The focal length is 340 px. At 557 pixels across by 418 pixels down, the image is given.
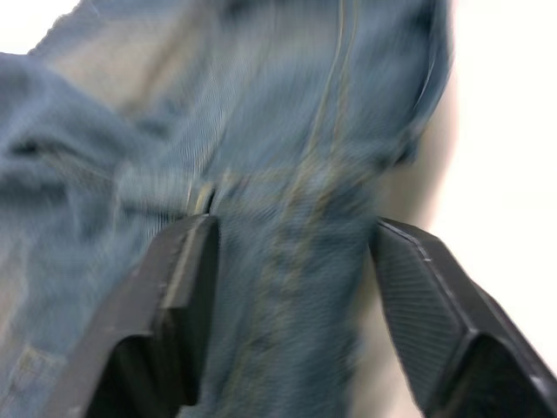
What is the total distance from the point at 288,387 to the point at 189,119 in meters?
0.10

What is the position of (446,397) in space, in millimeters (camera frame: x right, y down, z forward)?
(33, 36, 63)

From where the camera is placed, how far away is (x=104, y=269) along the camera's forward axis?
0.367 ft

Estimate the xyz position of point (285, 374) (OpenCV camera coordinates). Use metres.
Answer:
(0.003, 0.042, 0.085)

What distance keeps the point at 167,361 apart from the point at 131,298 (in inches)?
0.52

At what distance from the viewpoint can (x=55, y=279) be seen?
118 millimetres

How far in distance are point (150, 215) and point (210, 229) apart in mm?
45

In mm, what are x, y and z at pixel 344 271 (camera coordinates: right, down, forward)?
(18, 17, 91)

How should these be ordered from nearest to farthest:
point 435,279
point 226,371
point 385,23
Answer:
point 435,279, point 226,371, point 385,23

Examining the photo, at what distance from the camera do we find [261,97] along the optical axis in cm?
12.4

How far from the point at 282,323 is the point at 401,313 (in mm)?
30

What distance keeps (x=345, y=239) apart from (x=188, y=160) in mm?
63

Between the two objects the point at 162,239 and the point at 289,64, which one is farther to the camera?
the point at 289,64

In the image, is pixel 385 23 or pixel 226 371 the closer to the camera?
pixel 226 371

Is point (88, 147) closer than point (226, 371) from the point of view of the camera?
No

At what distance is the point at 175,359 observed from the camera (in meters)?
0.06

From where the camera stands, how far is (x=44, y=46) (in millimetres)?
232

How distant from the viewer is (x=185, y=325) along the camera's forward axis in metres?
0.06

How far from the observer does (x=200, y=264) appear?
2.80 inches

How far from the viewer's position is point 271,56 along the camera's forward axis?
0.448 feet

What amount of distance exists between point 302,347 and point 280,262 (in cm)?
2.2

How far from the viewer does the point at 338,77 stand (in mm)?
113

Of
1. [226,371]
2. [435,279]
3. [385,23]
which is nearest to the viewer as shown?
[435,279]
